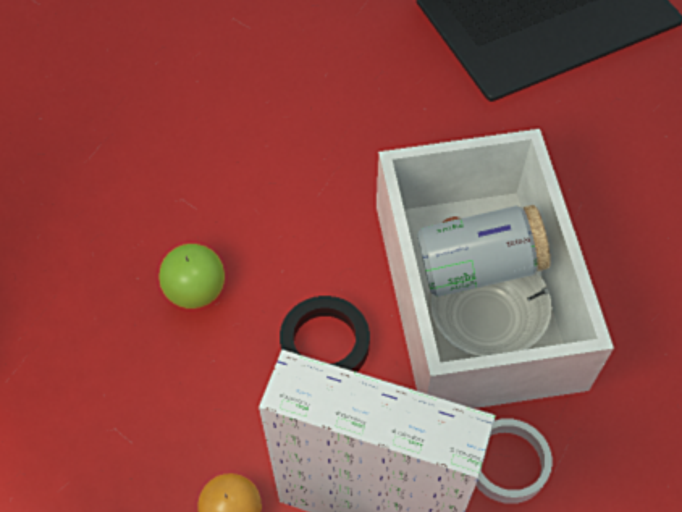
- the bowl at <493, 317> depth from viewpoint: 46 in.
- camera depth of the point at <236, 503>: 40 in.
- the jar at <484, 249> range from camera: 43 in.
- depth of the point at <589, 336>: 42 in.
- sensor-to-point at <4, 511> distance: 42 in.
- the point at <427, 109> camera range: 53 in.
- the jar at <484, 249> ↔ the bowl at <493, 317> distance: 5 in.
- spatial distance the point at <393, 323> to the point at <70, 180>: 19 in.
